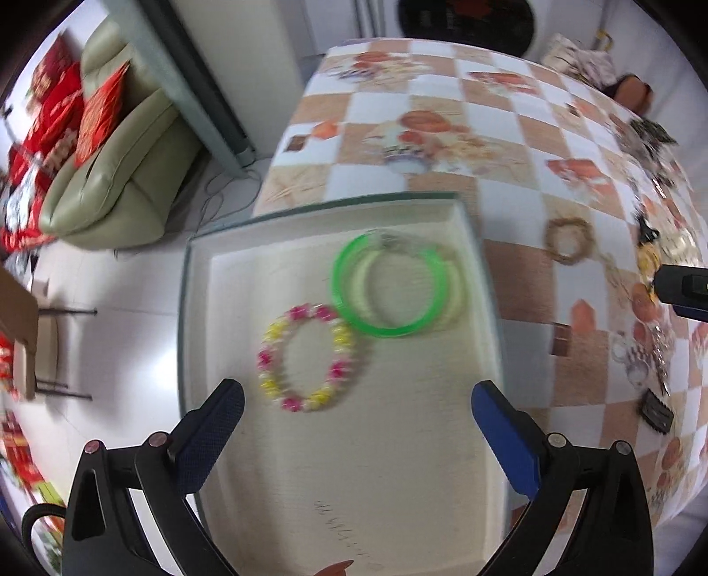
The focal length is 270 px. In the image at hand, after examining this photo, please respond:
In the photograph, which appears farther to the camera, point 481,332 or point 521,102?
point 521,102

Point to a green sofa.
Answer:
(120, 177)

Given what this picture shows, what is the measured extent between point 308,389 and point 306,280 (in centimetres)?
7.9

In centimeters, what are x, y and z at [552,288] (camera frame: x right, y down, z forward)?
(16.0, -1.2, 18.2)

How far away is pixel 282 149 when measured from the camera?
244 millimetres

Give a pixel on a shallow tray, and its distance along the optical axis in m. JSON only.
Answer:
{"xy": [482, 275], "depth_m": 0.158}

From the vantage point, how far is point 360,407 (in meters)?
0.173

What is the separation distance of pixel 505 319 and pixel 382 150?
0.185m

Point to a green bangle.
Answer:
[394, 284]

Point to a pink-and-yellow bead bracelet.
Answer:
(305,357)

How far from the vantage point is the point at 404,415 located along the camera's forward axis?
0.554 ft

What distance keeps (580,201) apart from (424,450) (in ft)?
0.908

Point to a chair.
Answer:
(27,328)

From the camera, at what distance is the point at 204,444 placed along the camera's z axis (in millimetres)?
71

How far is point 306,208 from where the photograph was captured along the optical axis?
18.1cm

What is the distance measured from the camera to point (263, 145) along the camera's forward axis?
908 mm

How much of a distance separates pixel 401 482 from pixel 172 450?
15.2cm

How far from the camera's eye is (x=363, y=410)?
17.2cm

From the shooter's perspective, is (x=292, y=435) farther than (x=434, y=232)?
No

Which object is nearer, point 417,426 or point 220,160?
point 417,426

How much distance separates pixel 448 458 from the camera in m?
0.158

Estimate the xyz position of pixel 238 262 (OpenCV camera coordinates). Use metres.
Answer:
(-0.099, -0.033, 0.211)

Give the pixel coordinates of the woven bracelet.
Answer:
(569,242)
